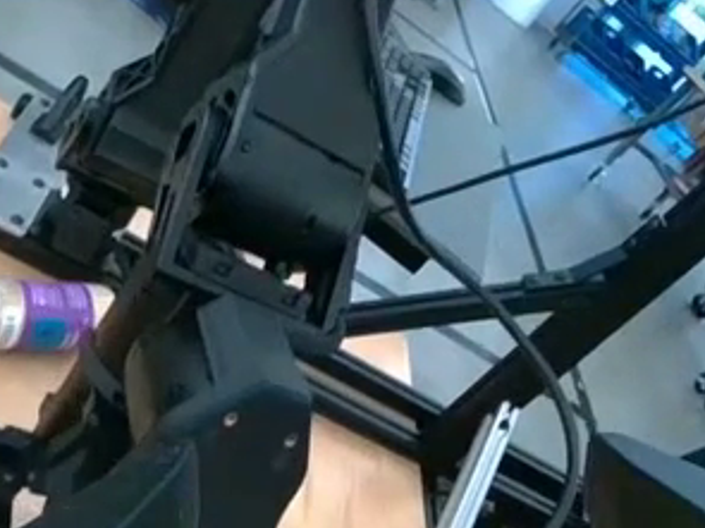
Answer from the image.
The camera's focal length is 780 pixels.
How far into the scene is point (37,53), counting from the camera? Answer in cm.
240.2 centimeters
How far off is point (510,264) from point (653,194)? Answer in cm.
224.2 centimeters
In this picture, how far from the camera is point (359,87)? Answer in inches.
12.1 inches
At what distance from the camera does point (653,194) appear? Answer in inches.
210.8 inches
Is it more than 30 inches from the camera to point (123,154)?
Nope
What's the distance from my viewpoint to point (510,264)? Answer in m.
3.588 meters
